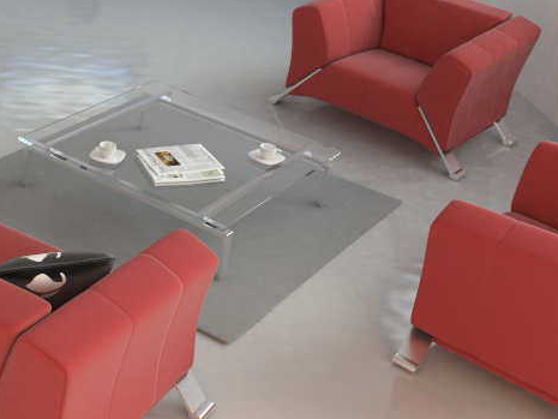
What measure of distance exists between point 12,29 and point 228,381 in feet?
12.4

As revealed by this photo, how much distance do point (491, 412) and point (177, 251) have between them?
1460 mm

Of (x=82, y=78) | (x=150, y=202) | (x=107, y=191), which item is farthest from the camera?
(x=82, y=78)

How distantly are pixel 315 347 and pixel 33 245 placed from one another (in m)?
1.22

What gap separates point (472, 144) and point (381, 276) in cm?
180

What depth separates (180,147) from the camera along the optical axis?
503 cm

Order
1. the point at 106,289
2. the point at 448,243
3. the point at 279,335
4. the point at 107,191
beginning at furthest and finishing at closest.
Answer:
the point at 107,191 → the point at 279,335 → the point at 448,243 → the point at 106,289

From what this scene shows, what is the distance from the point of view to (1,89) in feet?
19.9

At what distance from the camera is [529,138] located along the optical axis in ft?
21.9

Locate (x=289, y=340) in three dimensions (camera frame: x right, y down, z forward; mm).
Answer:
(38, 523, 4379)

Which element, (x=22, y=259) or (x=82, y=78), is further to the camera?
(x=82, y=78)

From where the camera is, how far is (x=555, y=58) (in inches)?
274

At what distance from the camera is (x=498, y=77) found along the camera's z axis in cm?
614

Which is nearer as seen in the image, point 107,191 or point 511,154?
point 107,191

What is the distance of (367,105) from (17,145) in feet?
6.50

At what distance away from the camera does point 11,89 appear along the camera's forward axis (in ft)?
20.0

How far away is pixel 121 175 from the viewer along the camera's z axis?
15.6 feet

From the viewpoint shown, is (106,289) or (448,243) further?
(448,243)

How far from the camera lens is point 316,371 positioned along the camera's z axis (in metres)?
4.23

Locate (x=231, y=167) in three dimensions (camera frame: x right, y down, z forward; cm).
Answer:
(-23, -20, 500)

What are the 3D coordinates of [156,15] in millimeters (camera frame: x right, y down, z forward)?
(-891, -1420, 7663)

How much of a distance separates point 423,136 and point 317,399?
2287 millimetres

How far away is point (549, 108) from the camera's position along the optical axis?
702 centimetres
